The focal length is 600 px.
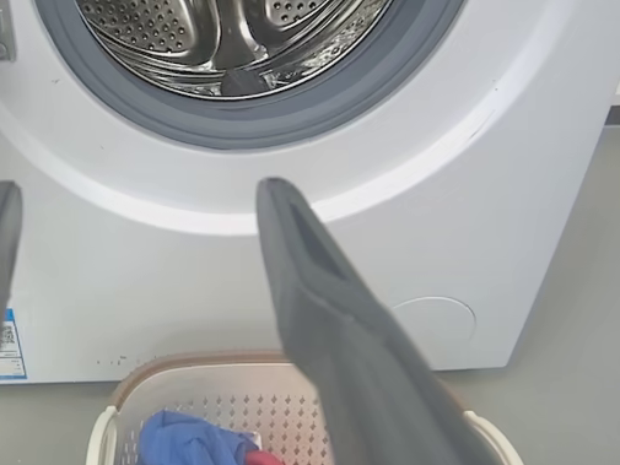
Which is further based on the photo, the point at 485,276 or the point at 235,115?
the point at 485,276

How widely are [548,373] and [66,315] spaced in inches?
22.01

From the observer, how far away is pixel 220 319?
2.054 feet

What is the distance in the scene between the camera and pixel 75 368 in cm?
63.3

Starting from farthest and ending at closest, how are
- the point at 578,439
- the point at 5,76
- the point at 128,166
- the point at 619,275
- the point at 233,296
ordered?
the point at 619,275 > the point at 578,439 > the point at 233,296 > the point at 128,166 > the point at 5,76

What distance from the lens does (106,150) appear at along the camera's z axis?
50.3cm

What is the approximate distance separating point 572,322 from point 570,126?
1.272 feet

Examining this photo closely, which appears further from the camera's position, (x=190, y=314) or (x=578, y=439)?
(x=578, y=439)

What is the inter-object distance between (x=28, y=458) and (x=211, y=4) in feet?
2.016

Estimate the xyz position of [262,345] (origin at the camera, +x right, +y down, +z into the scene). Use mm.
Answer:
(-52, 118, 660)

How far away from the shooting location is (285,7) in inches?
33.39

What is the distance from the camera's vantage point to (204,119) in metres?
0.514

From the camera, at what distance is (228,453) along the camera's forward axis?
480 millimetres

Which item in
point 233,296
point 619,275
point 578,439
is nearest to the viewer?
point 233,296

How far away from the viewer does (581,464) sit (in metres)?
0.714

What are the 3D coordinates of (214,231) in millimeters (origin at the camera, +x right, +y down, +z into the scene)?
(-88, 0, 559)

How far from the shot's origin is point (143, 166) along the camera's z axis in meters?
0.521

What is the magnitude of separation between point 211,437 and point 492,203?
326mm

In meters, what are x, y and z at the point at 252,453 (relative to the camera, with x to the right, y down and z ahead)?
(-0.050, 0.182, 0.525)

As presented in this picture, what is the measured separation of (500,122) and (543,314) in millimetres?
408

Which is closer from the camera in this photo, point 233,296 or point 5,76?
point 5,76

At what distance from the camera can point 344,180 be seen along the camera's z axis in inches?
22.57

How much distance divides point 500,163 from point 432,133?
64mm
